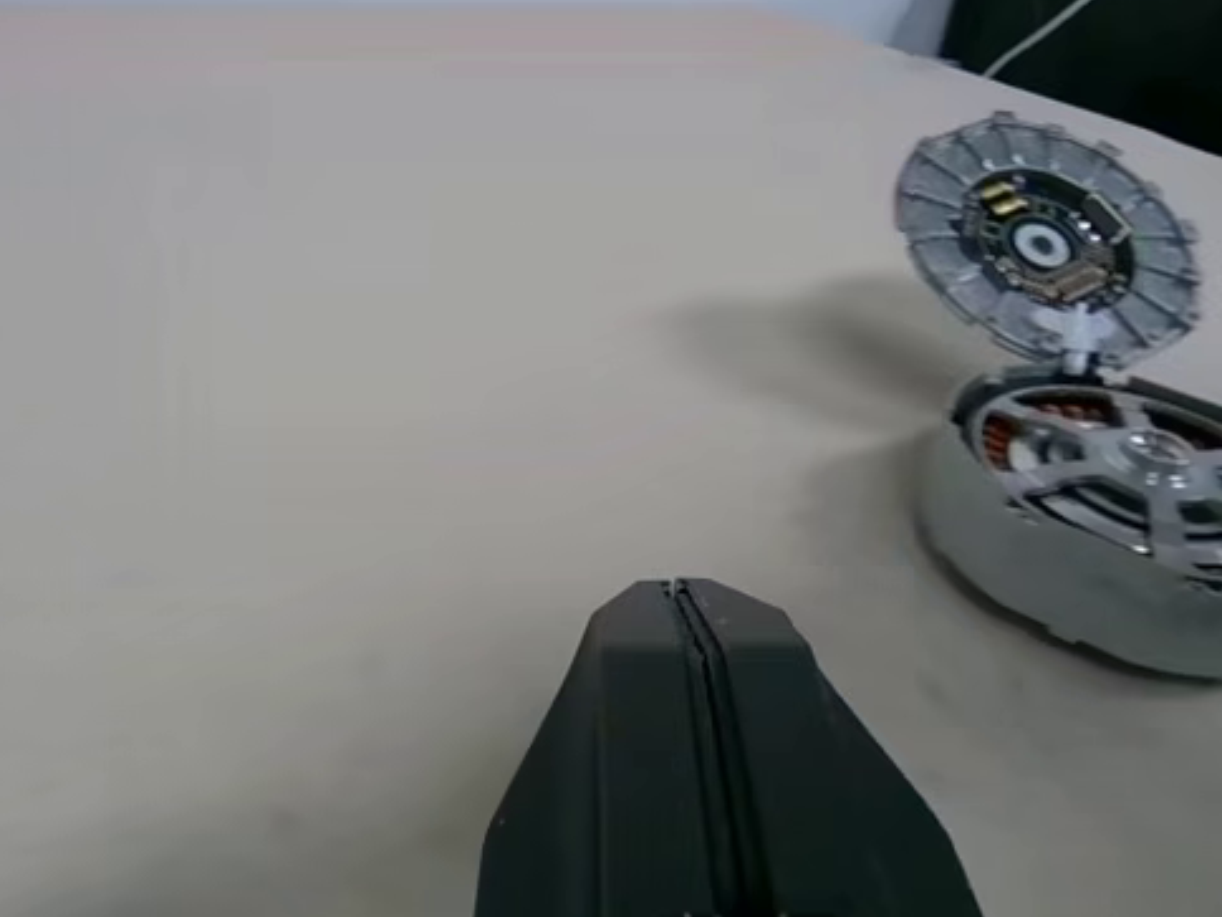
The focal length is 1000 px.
- Let's figure out how wide the lid seen at [1049, 246] is.
a) 5.4 inches b) 14.5 inches c) 8.8 inches d) 3.3 inches
- d)
